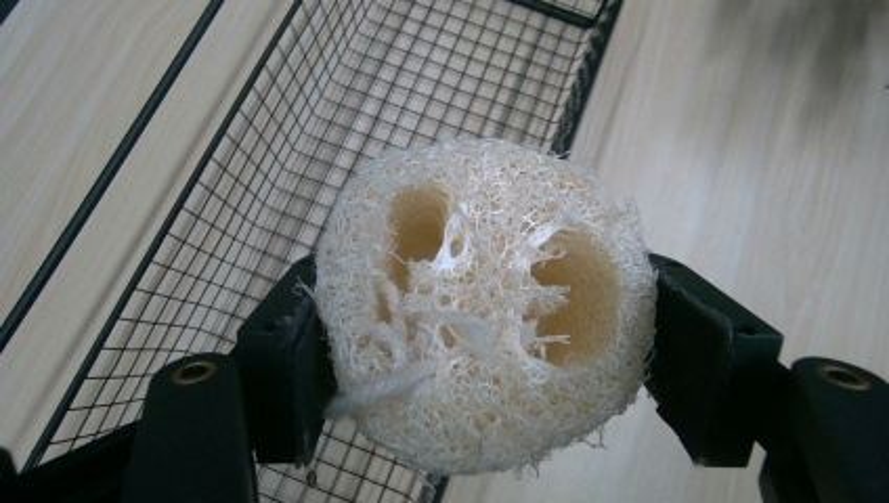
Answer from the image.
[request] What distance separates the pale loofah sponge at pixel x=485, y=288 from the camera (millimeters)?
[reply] The pale loofah sponge at pixel x=485, y=288 sits about 68 mm away.
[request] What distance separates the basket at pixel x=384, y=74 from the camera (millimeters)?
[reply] The basket at pixel x=384, y=74 sits about 296 mm away.
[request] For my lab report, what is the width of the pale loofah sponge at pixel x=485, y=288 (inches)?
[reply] Somewhere near 2.0 in.
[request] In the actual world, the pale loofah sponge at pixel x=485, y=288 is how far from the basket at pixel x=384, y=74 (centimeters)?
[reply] Around 26.3 cm.
